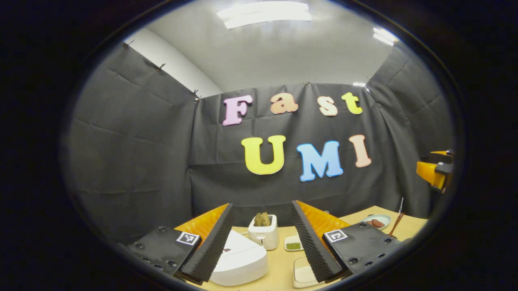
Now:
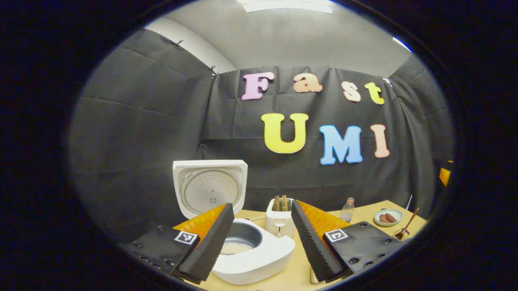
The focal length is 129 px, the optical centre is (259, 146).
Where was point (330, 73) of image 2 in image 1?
[306, 90]
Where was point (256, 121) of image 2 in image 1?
[237, 145]
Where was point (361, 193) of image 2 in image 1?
[345, 203]
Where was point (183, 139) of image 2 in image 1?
[172, 164]
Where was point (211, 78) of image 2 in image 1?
[194, 103]
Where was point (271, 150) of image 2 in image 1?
[252, 173]
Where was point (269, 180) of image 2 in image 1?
[253, 199]
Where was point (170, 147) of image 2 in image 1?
[160, 173]
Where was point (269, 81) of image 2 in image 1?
[248, 104]
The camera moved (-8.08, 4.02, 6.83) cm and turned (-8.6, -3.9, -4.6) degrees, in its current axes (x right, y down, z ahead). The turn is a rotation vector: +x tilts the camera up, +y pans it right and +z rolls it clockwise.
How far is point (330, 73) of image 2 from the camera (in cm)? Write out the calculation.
Match in image 1: (306, 90)
Lens distortion: too large to triangulate
Estimated depth: about 85.4 cm
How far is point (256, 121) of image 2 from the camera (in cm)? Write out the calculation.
Match in image 1: (237, 145)
Lens distortion: small
With the camera's turn undone = (237, 145) rotated by (8.6, 3.9, 4.6) degrees = (247, 124)
Disparity in x = 247 - 256 = -9 px, too small to triangulate
Estimated depth: about 95.9 cm
